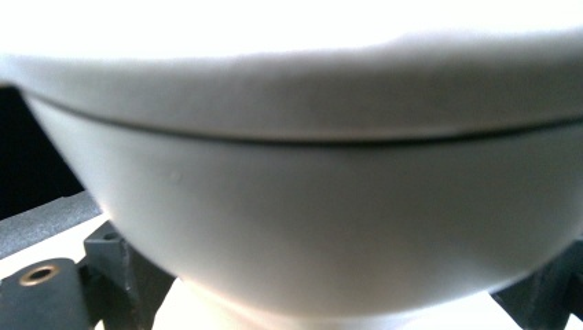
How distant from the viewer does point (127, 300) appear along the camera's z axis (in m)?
0.073

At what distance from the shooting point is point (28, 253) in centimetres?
43.6

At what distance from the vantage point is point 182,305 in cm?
38.0

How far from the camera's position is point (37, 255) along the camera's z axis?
1.422 ft

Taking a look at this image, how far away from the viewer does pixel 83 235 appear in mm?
467

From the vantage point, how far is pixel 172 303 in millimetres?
382

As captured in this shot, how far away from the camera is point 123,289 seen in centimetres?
7.3
